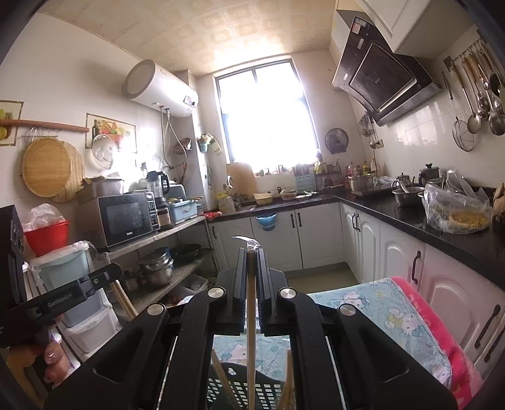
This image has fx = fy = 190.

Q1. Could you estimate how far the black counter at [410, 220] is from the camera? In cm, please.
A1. 50.6 cm

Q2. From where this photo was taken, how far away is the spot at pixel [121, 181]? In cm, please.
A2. 91.8 cm

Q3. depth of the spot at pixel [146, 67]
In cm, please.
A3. 120.1 cm

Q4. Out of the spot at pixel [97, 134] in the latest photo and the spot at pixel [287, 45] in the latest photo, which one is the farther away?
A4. the spot at pixel [287, 45] in the latest photo

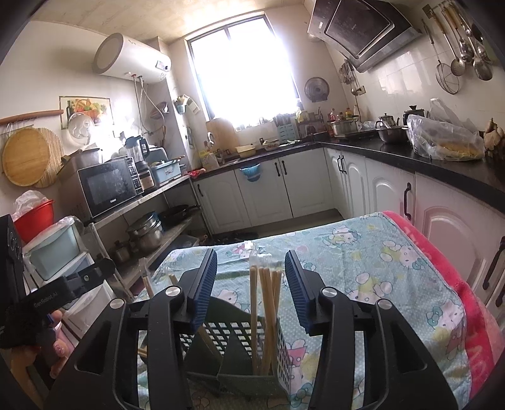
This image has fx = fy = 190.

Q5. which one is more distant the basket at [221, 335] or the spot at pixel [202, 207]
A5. the spot at pixel [202, 207]

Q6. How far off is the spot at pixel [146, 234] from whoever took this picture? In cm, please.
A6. 111.0 cm

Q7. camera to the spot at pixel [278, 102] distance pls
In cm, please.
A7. 203.9 cm

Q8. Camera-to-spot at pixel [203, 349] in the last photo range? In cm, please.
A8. 19.7 cm

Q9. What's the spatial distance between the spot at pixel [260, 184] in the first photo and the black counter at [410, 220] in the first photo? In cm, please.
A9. 187.2 cm

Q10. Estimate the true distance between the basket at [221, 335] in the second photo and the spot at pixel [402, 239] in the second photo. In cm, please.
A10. 45.2 cm

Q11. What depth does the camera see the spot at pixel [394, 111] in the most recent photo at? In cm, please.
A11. 101.2 cm

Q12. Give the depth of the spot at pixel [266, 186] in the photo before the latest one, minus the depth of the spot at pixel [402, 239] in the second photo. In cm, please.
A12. 190.8 cm

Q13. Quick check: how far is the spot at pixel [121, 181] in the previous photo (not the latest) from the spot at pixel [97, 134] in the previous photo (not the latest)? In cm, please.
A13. 60.1 cm

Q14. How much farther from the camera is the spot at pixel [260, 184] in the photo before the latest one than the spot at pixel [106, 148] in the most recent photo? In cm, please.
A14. 109.3 cm

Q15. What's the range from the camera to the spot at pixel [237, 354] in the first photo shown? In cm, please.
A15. 36.8 cm

